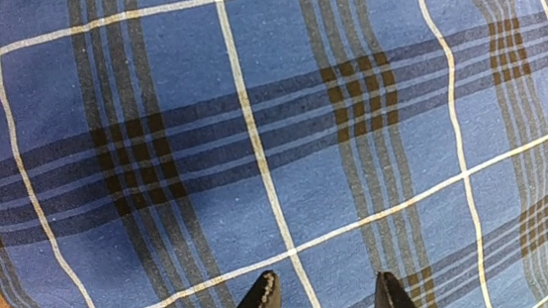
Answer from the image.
1. What vertical correction in the tool frame aligns the tool tip with the blue cloth at (x=314, y=75) in cm?
Offset is 4.1 centimetres up.
2. How far should the end effector advance along its axis to be level with the blue cloth at (x=314, y=75) in cm?
Approximately 8.2 centimetres.
3. How far is the blue cloth at (x=314, y=75) laterally from where the fingertips are in cm?
It comes to 0.6 centimetres left.
